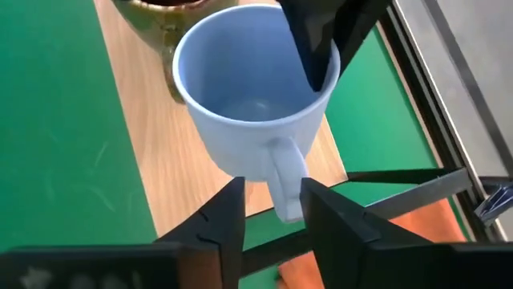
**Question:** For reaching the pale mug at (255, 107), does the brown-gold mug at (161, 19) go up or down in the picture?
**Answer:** Down.

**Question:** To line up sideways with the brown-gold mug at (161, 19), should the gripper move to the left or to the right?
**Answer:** Left.

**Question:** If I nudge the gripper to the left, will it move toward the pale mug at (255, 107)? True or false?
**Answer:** True.

